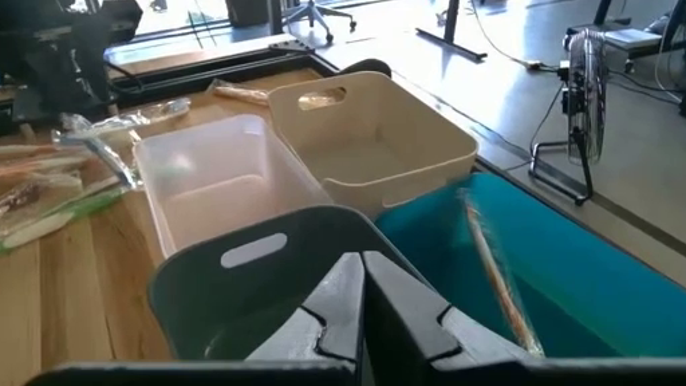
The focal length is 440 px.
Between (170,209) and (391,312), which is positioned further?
(170,209)

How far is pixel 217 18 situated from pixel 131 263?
3447 mm

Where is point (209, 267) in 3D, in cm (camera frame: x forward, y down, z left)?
(27.6, 4.8, 8.6)

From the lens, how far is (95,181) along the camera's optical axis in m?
0.439

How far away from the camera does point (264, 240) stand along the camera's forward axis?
0.291 m

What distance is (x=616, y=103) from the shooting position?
2.456 metres

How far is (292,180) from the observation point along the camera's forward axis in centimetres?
38.4

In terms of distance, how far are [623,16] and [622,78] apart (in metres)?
1.034

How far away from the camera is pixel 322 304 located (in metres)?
0.074

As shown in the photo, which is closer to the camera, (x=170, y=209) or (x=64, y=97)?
(x=170, y=209)

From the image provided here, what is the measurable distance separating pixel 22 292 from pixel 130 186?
0.140m

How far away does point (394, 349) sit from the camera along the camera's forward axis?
7.6 cm

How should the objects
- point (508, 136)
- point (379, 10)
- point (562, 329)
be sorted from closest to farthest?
point (562, 329), point (508, 136), point (379, 10)

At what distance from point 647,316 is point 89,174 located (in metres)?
0.501

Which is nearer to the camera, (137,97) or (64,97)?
(64,97)

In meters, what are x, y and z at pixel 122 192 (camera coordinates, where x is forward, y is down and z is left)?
(0.433, -0.001, 0.225)

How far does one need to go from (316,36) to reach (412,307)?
3.528m

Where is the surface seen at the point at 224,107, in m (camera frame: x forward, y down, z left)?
(0.593, -0.118, 0.164)

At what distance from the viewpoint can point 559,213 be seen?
312 mm

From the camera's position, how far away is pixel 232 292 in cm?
29.5

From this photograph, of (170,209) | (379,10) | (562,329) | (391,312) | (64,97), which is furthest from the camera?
(379,10)

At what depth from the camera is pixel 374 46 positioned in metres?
3.185

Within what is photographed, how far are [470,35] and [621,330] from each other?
3.355 meters
